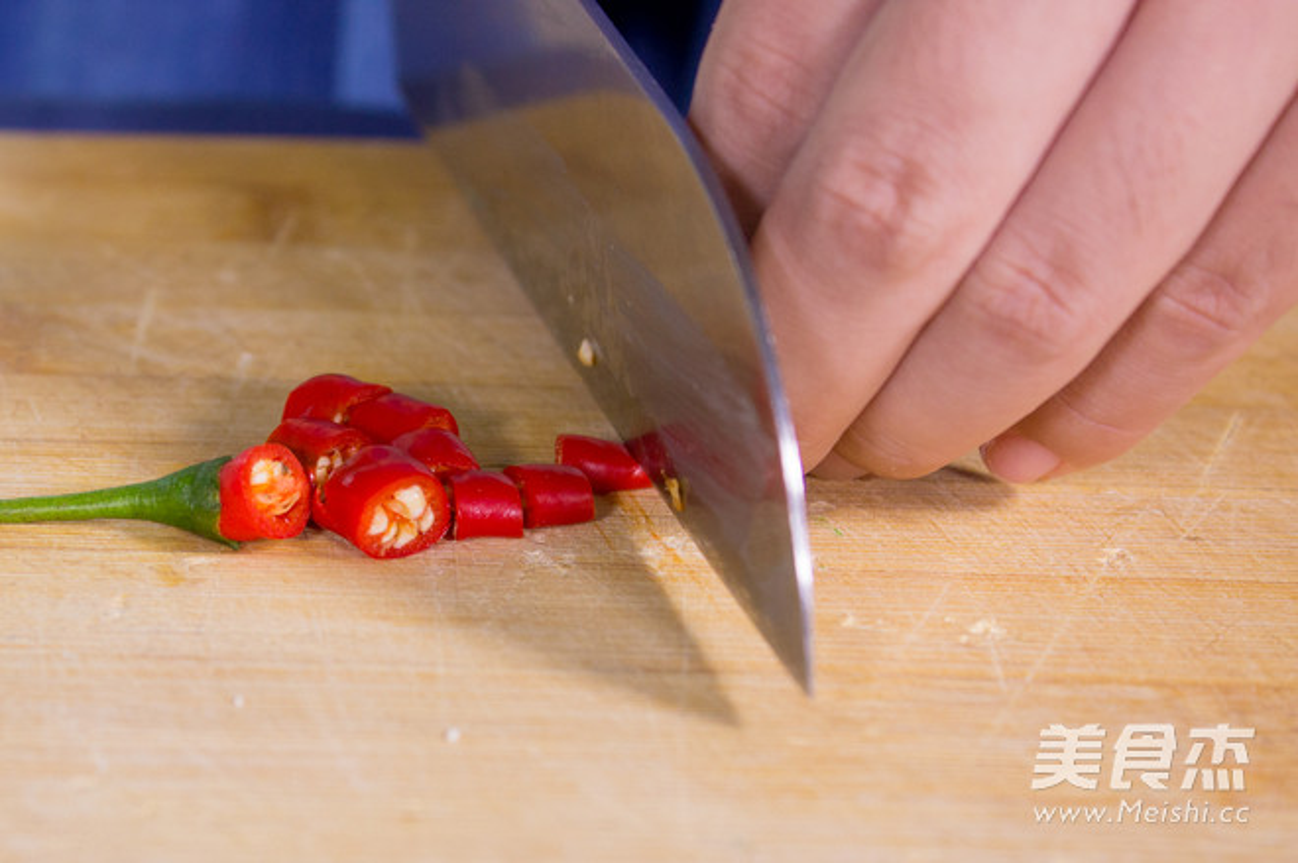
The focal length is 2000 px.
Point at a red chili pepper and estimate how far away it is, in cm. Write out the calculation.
Pixel: (384, 504)
Edge pixels: (321, 488), (449, 519)
Apparent size = √((449 - 321)² + (519 - 488)²) = 132 px
Real size ≈ 1.6 cm
Depth = focal length × real size / apparent size = 2000 × 1.6 / 132 = 24.2 cm
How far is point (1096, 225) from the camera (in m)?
0.22
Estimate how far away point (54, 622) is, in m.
0.23
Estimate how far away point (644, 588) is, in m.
0.24
